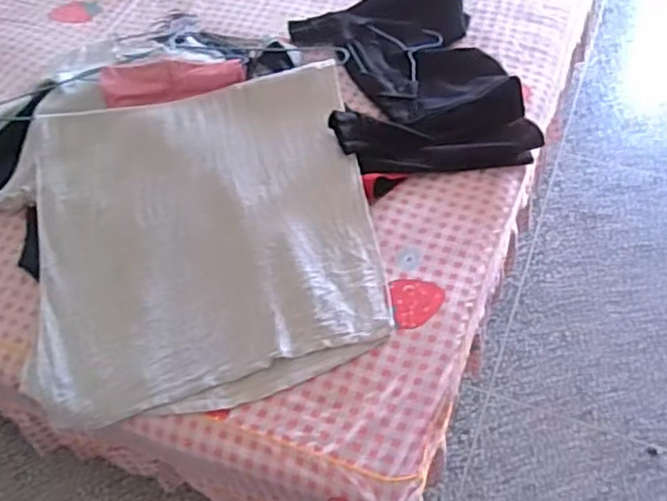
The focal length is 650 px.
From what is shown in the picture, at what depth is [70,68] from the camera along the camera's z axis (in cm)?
158.1

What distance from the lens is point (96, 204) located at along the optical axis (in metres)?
1.33

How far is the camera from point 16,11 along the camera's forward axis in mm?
1868

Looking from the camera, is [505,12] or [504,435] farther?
[505,12]

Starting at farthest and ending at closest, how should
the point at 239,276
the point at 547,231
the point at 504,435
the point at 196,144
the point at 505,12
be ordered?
the point at 547,231
the point at 505,12
the point at 504,435
the point at 196,144
the point at 239,276

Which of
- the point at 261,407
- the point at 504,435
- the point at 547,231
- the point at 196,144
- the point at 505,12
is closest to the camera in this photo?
the point at 261,407

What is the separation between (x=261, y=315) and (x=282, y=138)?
1.326 feet

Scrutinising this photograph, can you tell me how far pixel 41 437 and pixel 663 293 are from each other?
5.277 feet

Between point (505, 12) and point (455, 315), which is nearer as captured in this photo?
point (455, 315)

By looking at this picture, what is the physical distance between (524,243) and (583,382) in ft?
1.47

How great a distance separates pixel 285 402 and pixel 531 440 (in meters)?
0.73

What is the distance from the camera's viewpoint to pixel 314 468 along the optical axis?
1023mm

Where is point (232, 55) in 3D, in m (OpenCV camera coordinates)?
(-0.231, -0.448, 1.530)

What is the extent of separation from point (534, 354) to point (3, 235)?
4.204 feet

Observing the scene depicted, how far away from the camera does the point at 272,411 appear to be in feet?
3.58

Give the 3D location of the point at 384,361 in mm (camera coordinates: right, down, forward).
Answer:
(89, 195, 1120)

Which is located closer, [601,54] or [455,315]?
[455,315]

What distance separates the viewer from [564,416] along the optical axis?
1.55m

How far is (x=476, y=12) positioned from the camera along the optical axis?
1718 mm

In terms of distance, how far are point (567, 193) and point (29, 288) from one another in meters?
1.52

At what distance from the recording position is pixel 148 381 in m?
1.14

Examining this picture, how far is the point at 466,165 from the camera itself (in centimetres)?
136.9

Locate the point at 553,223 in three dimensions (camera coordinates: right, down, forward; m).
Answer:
(0.663, -0.081, 1.924)
